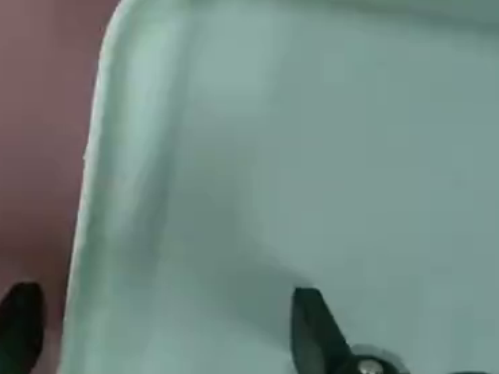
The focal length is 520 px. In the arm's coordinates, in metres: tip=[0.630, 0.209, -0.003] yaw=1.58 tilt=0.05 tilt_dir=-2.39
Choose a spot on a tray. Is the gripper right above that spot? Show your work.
Tray: at (389, 136)
Spot straight below the gripper: (168, 300)
Gap right in the image ≈ 0.062 m
Gap up in the image ≈ 0.049 m
Image right, in the arm's axes = (cos(yaw), sin(yaw)) = (cos(1.58), sin(1.58)) = (-0.009, 1.000)
Image up, in the arm's axes = (-sin(yaw), cos(yaw)) = (-1.000, -0.009)
Move = gap right · image right + gap up · image up = 0.062 · (-0.009, 1.000) + 0.049 · (-1.000, -0.009) = (-0.050, 0.062) m
New position = tip + move = (0.630, 0.209) + (-0.050, 0.062) = (0.580, 0.271) m
Length of the move = √((-0.050)² + 0.062²) = 0.080 m
Lined up (within 0.02 m)? 0.080 ≥ 0.02, so no
